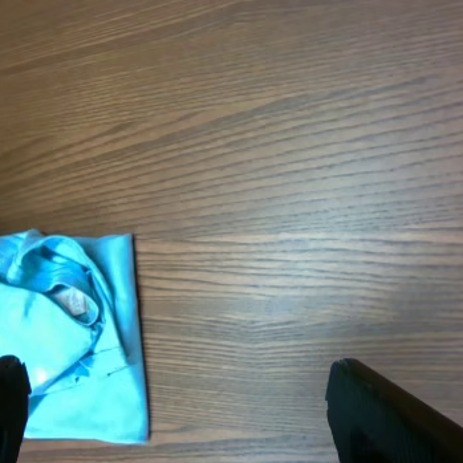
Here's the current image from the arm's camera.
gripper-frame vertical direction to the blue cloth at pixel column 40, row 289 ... down
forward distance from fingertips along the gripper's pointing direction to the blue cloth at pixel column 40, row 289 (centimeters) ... 26.0
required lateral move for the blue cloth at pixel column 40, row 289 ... left
